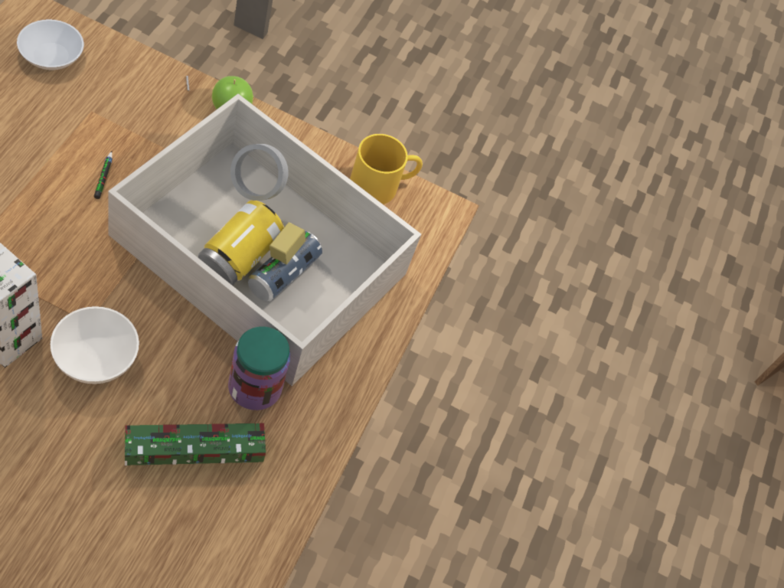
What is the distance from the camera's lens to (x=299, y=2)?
3.51 metres

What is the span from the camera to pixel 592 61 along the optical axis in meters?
3.64

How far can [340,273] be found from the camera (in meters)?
1.95

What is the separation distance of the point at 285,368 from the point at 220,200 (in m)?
0.40

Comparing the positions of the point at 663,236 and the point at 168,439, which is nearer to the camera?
the point at 168,439

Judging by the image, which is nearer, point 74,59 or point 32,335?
point 32,335

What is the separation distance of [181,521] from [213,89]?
31.27 inches

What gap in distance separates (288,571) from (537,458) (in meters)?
1.29

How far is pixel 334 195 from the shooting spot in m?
1.95

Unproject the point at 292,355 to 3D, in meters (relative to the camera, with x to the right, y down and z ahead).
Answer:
(-0.152, 0.094, 1.752)

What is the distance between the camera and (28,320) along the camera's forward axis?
169.7cm

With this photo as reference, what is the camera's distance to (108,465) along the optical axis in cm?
168.8

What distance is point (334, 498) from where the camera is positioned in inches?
105.64

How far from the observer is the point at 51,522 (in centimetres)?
162.7

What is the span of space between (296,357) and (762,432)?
1.72 m

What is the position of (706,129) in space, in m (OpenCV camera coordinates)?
(0.975, -0.509, 3.581)

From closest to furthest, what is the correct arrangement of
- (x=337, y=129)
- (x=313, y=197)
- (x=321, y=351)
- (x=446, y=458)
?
(x=321, y=351)
(x=313, y=197)
(x=446, y=458)
(x=337, y=129)

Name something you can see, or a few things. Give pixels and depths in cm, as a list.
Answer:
- mug [382,159]: 206.4 cm
- jar [259,368]: 168.1 cm
